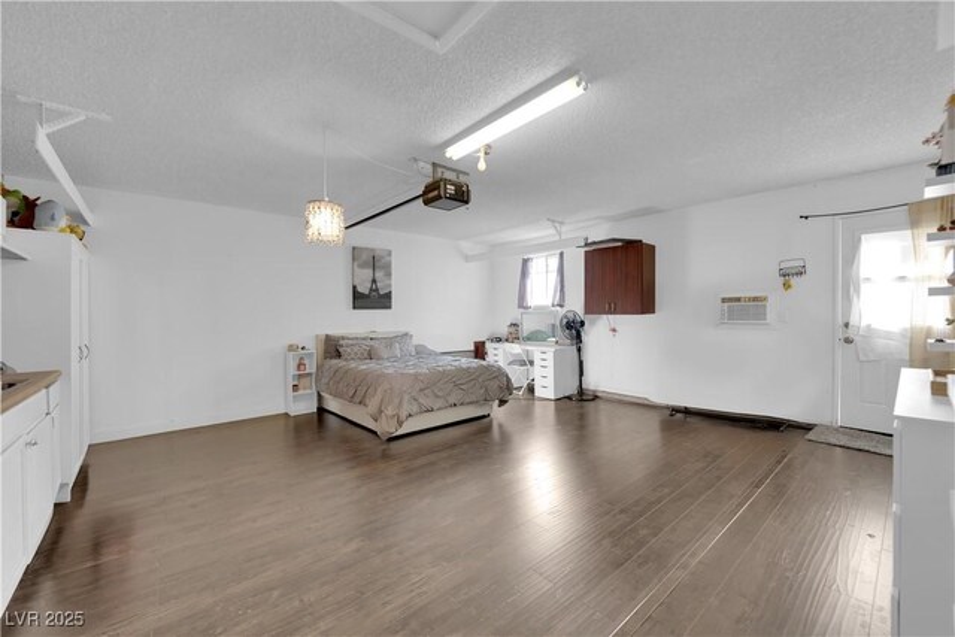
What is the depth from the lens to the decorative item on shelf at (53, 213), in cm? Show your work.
Edges: (33, 217), (69, 217)
Physical size across the line of sight ≈ 27.4 cm
Apparent size = 69 − 33 = 36 px
Focal length ≈ 390 px
Depth = focal length × physical size / apparent size = 390 × 27.4 / 36 = 296.8 cm
